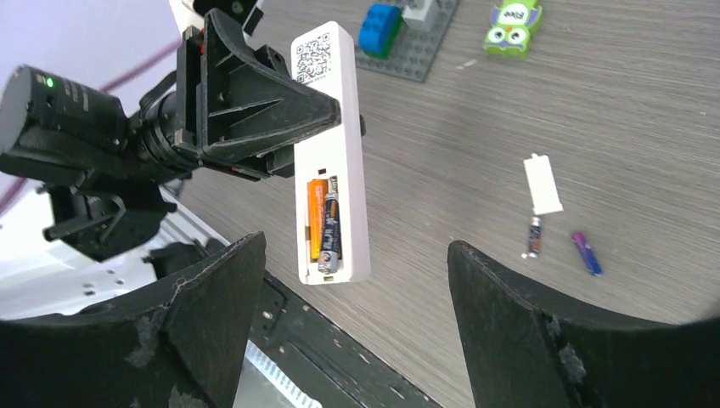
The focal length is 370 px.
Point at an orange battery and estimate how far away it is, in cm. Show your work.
Position in the image: (318, 184)
Endpoints: (317, 179), (317, 257)
Size in the image = 257 - 179 = 78 px
True size: about 4.2 cm
Depth = focal length * true size / size in the image = 370 * 4.2 / 78 = 19.9 cm
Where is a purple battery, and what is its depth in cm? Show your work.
Position in the image: (578, 237)
Endpoints: (575, 232), (598, 274)
Size in the image = sqrt((598 - 575)^2 + (274 - 232)^2) = 48 px
True size: about 4.4 cm
Depth = focal length * true size / size in the image = 370 * 4.4 / 48 = 33.9 cm
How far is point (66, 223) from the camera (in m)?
0.287
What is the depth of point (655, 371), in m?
0.049
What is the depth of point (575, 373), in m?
0.061
